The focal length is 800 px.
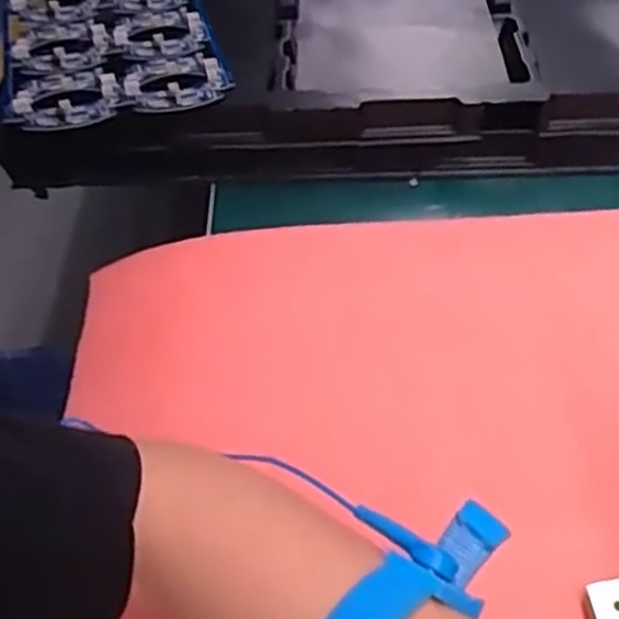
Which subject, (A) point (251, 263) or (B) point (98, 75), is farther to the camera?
(B) point (98, 75)

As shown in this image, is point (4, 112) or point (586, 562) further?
point (4, 112)

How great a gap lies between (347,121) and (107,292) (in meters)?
0.179

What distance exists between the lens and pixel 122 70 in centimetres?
52.1

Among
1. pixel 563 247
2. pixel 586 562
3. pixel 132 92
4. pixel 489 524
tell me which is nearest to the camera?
pixel 489 524

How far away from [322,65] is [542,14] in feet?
0.570

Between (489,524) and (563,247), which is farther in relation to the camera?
(563,247)

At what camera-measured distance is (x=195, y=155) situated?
518mm

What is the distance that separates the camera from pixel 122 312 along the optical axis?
0.463 meters

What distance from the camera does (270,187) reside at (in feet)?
1.741

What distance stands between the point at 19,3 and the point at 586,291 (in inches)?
17.83

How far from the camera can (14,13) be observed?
580 mm

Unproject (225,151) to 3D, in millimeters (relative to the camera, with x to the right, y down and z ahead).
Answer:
(-53, -101, 512)

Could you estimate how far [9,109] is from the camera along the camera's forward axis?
1.597 feet

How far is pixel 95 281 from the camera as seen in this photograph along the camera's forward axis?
19.25 inches

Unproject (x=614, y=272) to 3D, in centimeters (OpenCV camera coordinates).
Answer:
(17.1, -2.1, 43.7)

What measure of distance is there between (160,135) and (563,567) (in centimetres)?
34.1

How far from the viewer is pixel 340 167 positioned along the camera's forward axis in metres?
0.516

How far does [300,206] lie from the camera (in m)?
0.532

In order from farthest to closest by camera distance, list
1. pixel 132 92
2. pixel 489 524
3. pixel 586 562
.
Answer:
pixel 132 92, pixel 586 562, pixel 489 524

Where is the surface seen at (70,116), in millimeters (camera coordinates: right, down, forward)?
(-143, -116, 485)

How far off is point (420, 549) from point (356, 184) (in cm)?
30.8

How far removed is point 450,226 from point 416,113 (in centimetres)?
8.5
